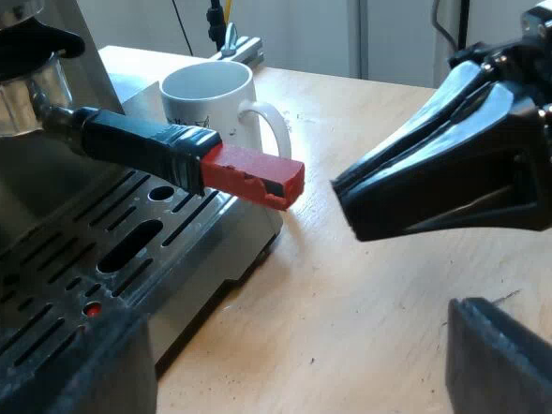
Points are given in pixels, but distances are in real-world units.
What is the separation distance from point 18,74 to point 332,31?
1077 mm

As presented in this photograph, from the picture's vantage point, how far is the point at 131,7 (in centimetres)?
153.5

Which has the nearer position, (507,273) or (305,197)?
(507,273)

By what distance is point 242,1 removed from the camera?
1387 mm

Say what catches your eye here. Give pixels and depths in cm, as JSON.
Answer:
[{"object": "holder", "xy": [114, 137], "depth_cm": 29.9}, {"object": "espresso machine", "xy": [31, 227], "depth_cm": 40.0}]

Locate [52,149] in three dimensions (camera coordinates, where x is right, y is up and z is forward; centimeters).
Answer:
(-15.7, 4.0, 40.4)

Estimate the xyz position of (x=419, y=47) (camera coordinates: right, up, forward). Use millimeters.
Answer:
(307, 343, 1233)

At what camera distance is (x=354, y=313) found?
15.06 inches

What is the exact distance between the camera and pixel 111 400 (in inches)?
3.79

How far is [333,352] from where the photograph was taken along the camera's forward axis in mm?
358

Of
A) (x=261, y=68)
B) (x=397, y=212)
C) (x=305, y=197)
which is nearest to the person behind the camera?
(x=397, y=212)

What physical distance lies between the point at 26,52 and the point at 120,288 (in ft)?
0.462

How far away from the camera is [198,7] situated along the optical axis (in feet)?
5.056

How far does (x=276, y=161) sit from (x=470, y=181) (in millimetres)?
91

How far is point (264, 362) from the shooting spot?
35.7cm

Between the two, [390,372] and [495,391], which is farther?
[390,372]

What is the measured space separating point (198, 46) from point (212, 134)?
4.595 ft

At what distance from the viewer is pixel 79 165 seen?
16.85 inches
